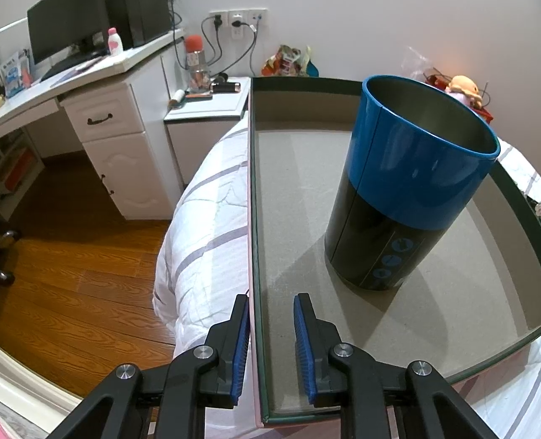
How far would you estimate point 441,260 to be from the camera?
16.4 cm

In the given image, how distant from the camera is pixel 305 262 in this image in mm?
165

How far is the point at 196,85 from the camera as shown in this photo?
0.95 meters

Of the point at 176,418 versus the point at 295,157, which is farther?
the point at 295,157

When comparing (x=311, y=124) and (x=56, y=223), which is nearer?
(x=311, y=124)

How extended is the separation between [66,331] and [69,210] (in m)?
0.73

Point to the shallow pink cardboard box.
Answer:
(253, 228)

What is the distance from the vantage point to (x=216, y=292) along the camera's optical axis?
15.3 cm

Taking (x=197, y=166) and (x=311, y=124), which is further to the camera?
(x=197, y=166)

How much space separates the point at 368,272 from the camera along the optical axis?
0.14 metres

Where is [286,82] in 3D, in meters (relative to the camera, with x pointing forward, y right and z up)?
(0.244, 0.016, 0.144)

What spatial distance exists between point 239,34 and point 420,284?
1.15 metres

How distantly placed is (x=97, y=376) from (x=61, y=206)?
105.3cm

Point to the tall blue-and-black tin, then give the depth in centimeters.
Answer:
(406, 194), 9.1 centimeters

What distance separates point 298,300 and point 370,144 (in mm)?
73

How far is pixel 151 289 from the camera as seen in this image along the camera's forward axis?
0.89m

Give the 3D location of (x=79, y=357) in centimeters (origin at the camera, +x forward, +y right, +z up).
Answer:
(67.7, -73.2, -51.2)

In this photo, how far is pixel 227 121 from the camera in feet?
2.82

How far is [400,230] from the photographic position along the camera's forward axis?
0.343 ft
